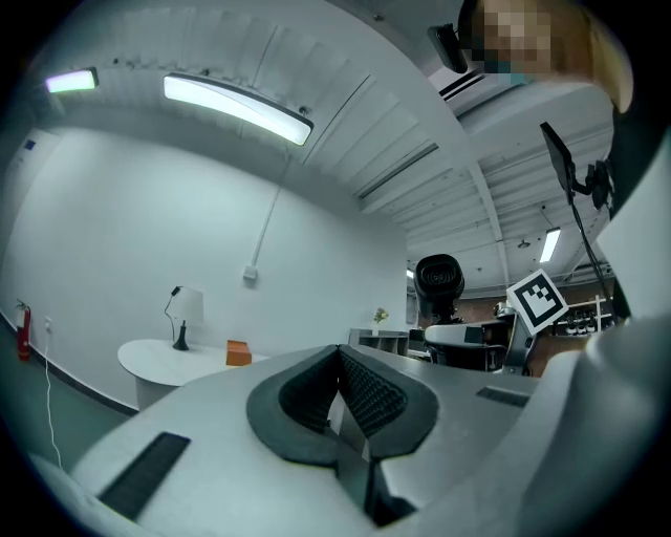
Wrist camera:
Measured from the camera, the farther of the spot at (300, 253) and the orange box located at (240, 355) is the spot at (300, 253).
Between the spot at (390, 131) and the spot at (419, 219), the one lying at greater depth is the spot at (419, 219).
Between the spot at (452, 227) and the spot at (258, 285), the more distant from the lens is the spot at (452, 227).
